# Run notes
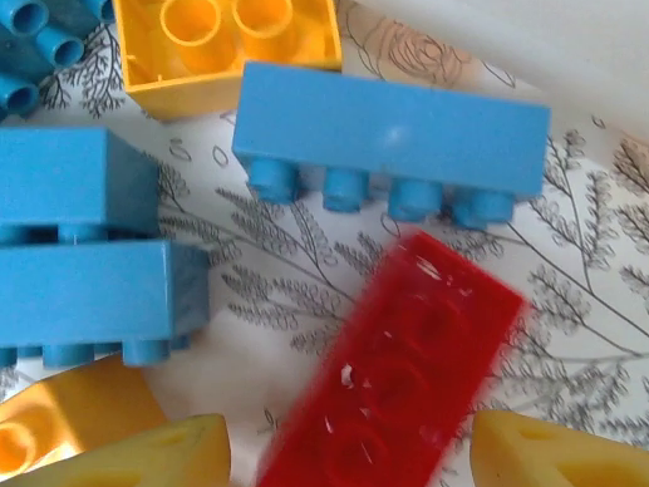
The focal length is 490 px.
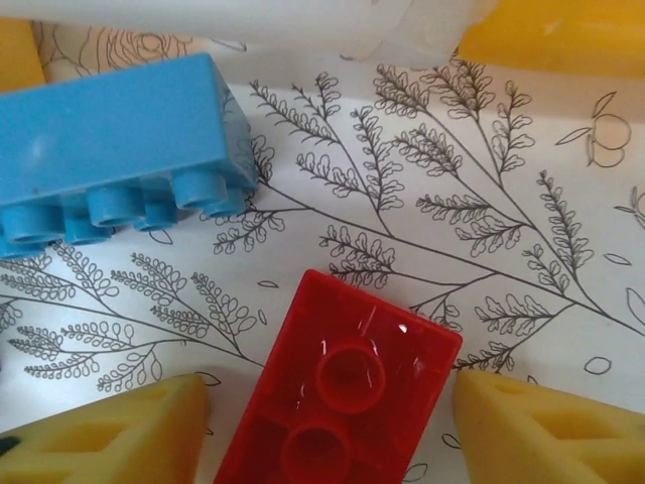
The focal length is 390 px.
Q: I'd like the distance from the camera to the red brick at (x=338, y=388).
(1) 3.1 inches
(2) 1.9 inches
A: 1
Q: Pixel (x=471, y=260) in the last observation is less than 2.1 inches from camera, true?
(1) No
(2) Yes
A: 1
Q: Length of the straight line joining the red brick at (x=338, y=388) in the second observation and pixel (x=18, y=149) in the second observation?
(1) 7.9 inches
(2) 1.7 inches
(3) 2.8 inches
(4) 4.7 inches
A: 3
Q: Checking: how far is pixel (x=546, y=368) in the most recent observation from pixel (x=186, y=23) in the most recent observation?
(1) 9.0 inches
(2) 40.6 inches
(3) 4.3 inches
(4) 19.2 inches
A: 3
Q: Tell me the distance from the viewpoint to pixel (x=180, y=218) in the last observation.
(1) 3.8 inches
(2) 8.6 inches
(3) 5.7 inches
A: 1
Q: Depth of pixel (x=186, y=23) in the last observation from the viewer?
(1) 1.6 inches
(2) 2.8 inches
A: 2
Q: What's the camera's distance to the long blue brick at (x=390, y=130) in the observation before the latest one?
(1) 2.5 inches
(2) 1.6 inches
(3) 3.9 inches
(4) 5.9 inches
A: 3
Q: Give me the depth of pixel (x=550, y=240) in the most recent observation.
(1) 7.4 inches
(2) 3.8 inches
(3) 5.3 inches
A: 2
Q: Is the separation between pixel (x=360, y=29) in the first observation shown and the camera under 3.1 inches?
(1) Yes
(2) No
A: 2
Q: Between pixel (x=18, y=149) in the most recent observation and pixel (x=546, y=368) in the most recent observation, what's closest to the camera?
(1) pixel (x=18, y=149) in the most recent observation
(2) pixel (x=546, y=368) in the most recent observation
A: 1
